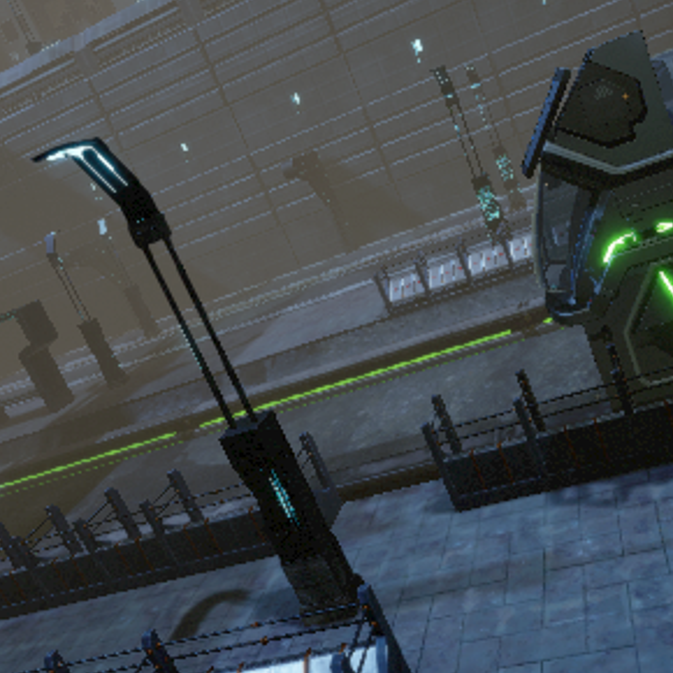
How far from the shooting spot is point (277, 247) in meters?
37.0

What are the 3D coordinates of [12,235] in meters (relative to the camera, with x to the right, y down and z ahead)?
(-16.74, -5.33, 40.90)

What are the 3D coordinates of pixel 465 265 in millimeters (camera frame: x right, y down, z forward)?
(3515, -1897, 19561)

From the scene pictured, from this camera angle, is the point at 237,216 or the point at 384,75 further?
the point at 237,216

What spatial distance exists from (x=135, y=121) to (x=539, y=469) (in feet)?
106

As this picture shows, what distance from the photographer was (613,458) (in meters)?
8.66

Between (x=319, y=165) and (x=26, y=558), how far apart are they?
83.0 ft

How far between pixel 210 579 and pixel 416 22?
27346 mm

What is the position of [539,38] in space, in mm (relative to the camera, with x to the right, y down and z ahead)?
(8568, -12445, 30175)

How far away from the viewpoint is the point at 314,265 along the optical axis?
118 feet

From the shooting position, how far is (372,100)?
33.4m

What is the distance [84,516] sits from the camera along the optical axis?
18991 millimetres

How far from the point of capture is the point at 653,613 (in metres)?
6.44

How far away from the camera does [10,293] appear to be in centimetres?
4224

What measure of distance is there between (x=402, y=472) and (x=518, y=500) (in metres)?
3.26

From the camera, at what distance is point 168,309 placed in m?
39.9

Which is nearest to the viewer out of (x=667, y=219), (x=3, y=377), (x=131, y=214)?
(x=131, y=214)

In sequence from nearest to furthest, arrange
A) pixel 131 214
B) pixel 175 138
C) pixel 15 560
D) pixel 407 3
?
pixel 131 214
pixel 15 560
pixel 407 3
pixel 175 138

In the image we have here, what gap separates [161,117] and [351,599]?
31.8m

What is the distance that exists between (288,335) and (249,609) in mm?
14530

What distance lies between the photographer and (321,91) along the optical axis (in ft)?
111

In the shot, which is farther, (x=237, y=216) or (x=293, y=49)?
(x=237, y=216)
